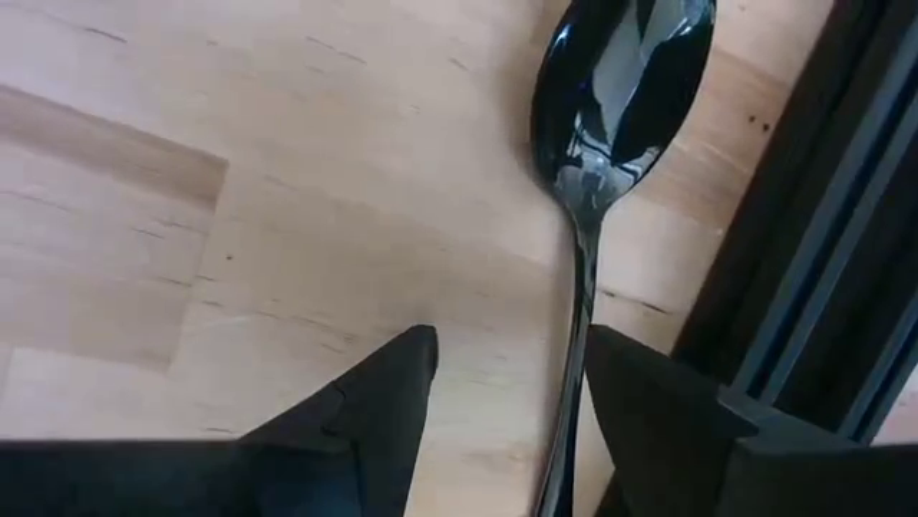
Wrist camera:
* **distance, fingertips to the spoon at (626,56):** 65 mm.
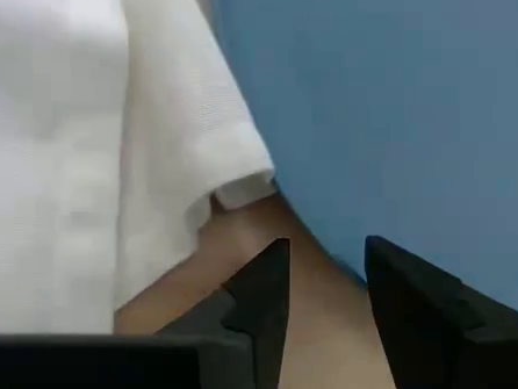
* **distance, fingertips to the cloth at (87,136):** 78 mm.
